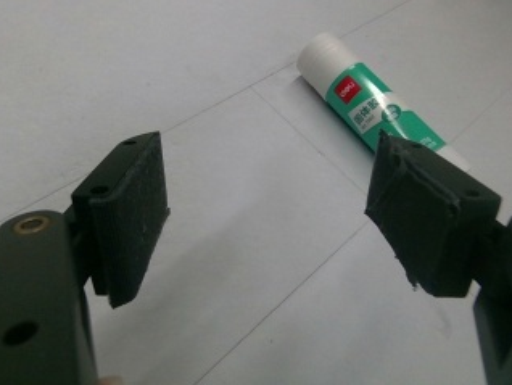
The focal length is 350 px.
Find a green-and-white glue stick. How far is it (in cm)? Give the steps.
Pixel: (356, 94)
Endpoints: (359, 136), (397, 97)
Apparent size = sqrt((397 - 359)**2 + (136 - 97)**2) = 54 px
Actual size ~ 2.4 cm
Distance from the camera = focal length * actual size / apparent size = 350 * 2.4 / 54 = 15.6 cm
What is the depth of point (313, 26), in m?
0.219
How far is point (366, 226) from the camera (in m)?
0.154
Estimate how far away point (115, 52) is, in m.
0.186
